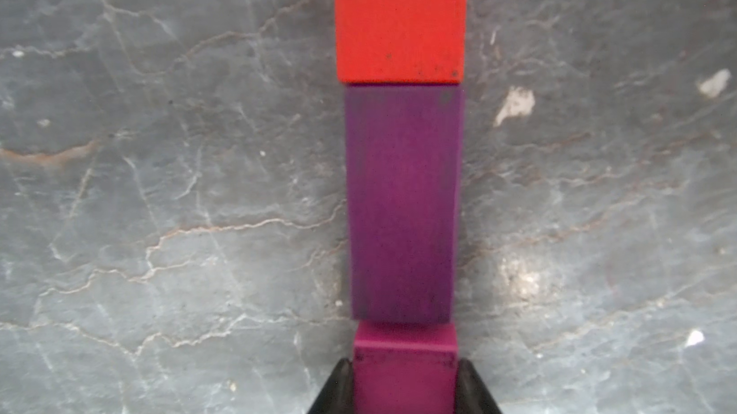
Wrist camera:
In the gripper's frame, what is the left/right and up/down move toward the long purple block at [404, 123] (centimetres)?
It's 0.2 centimetres left and 7.1 centimetres up.
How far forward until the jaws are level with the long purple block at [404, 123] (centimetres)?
About 0.9 centimetres, forward only.
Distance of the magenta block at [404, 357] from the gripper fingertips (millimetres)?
Distance is 19 millimetres.
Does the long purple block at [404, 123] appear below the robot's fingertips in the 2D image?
No.
